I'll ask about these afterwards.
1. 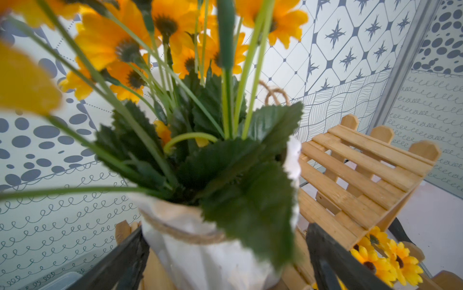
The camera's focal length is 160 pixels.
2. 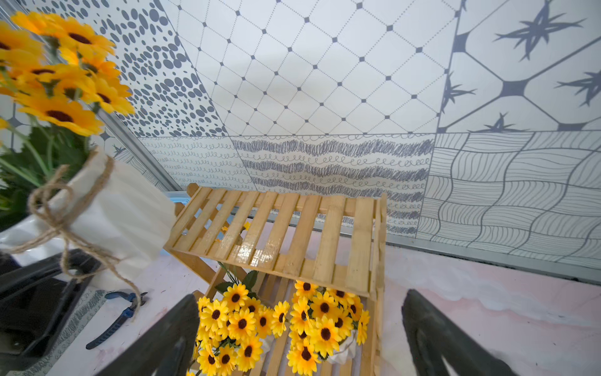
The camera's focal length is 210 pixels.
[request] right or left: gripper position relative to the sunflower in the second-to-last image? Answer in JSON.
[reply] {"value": "left"}
